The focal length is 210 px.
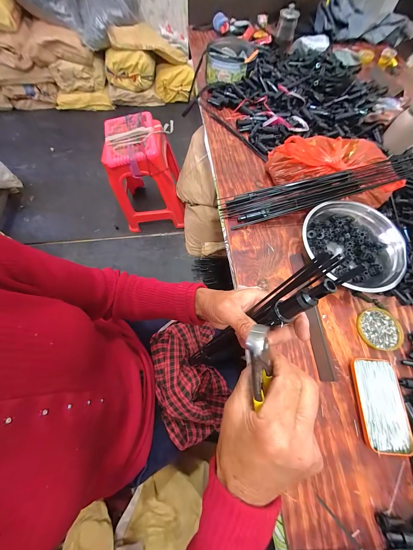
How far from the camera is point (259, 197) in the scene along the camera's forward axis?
0.53m

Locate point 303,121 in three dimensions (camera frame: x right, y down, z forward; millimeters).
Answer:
(308, -487, 652)

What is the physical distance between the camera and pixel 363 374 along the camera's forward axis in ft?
1.26

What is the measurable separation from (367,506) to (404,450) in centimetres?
10.6

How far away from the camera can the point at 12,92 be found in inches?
69.02

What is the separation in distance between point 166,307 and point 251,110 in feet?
2.53

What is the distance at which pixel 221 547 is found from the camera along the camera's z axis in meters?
0.16

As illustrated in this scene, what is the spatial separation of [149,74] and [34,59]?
34.04 inches

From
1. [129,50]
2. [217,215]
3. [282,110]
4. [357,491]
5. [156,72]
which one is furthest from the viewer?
[156,72]

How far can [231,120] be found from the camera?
0.67 m

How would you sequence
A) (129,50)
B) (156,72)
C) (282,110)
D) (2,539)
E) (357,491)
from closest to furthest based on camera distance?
(2,539) < (357,491) < (282,110) < (129,50) < (156,72)

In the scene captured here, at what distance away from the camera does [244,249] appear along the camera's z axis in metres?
0.50

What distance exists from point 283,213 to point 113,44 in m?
2.29

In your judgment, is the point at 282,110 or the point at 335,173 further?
the point at 282,110

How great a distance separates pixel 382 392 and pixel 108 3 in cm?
263.9

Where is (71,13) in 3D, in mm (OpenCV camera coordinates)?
(-962, -1860, 1460)

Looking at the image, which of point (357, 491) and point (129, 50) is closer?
point (357, 491)

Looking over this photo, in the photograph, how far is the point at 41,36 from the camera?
4.885 ft

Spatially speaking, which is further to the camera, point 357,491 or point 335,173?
point 335,173

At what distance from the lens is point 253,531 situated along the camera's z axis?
166mm

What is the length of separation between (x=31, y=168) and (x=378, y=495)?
2.41 m

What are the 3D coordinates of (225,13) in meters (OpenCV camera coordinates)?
(0.091, -1.250, 0.982)

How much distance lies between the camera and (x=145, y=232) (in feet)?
4.63
